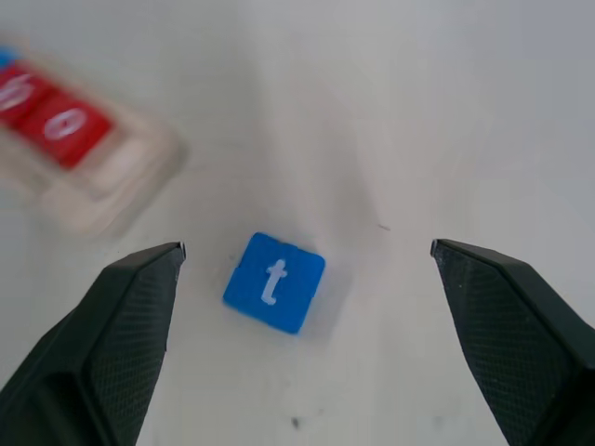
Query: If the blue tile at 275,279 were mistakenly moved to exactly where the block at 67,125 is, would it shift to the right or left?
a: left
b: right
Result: a: left
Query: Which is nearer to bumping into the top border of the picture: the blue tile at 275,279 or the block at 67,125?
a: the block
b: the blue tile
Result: a: the block
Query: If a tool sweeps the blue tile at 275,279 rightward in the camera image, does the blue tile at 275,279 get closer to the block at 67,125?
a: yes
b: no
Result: b: no
